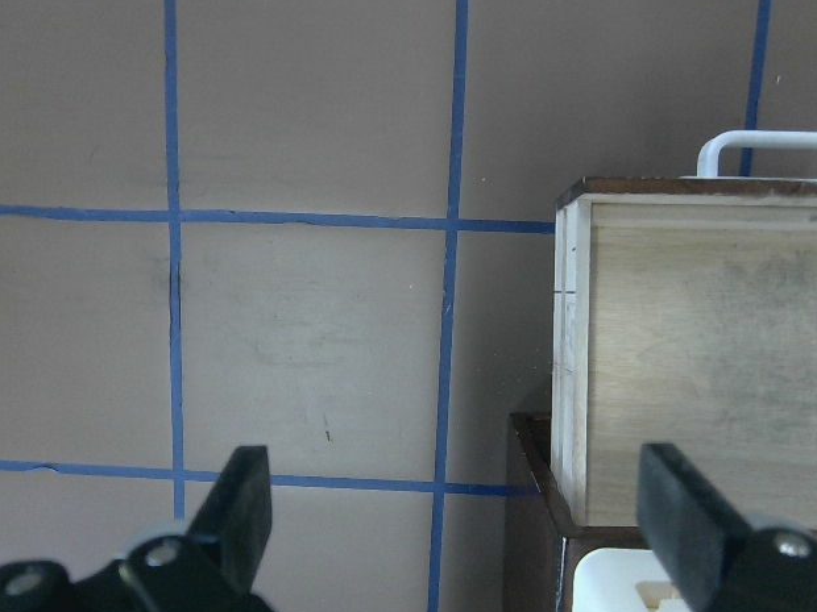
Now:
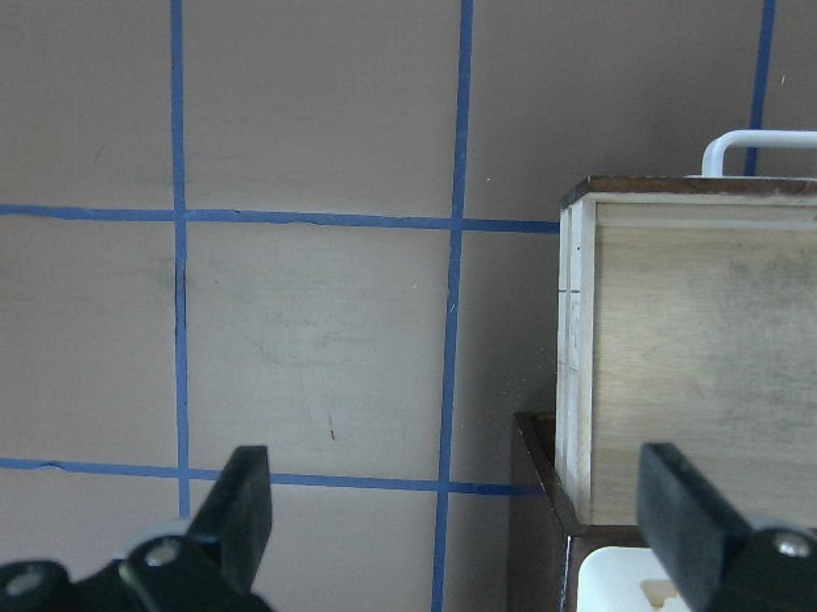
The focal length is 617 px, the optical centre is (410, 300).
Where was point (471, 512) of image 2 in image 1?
[466, 513]
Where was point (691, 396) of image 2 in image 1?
[686, 397]
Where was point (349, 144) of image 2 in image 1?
[345, 144]
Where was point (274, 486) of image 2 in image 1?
[273, 486]
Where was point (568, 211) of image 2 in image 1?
[563, 211]
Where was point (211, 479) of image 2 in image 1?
[207, 480]
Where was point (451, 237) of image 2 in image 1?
[446, 238]
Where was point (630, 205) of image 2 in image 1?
[625, 206]
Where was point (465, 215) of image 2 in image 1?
[461, 215]
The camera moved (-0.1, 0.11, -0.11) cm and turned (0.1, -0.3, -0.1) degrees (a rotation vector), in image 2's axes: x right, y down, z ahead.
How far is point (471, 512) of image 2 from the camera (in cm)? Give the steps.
Match in image 1: (466, 513)
Lens distortion: small
With the camera's turn undone = (466, 513) rotated by (-0.1, 0.3, 0.1) degrees = (469, 514)
Disparity in x = 469 - 471 = -2 px, too small to triangulate
Estimated depth: about 55.2 cm
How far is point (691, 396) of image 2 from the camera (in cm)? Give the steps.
Match in image 1: (686, 397)
Lens distortion: small
With the camera's turn undone = (686, 397) rotated by (-0.1, 0.3, 0.1) degrees = (690, 399)
Disparity in y = 399 - 396 = 3 px, too small to triangulate
Estimated depth: about 41.3 cm
